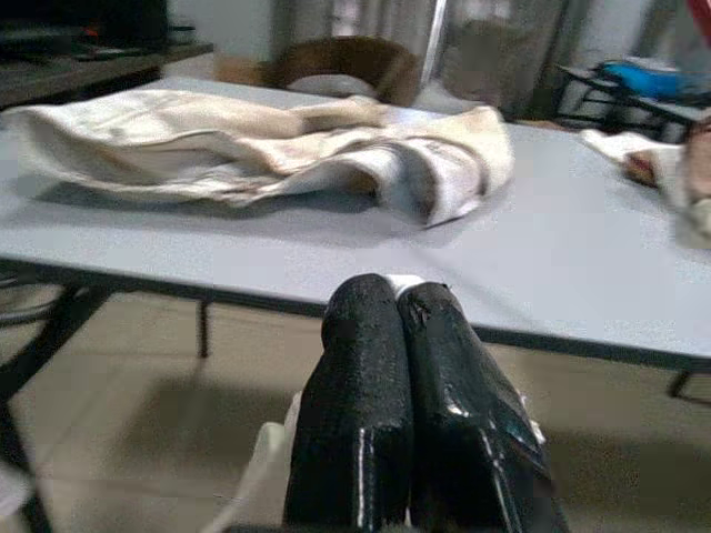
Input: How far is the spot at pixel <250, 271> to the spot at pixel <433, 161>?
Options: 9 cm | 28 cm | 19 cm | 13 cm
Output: 19 cm
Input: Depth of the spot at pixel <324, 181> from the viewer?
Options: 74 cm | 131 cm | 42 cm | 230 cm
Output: 42 cm
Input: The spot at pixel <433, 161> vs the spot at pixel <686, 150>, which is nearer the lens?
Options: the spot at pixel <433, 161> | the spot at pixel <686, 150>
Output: the spot at pixel <433, 161>
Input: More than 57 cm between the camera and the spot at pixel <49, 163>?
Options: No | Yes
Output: No
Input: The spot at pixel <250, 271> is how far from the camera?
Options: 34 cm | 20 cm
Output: 34 cm
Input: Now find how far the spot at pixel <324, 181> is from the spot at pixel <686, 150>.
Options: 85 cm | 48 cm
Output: 48 cm
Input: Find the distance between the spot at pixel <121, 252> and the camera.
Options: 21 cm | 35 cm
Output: 35 cm
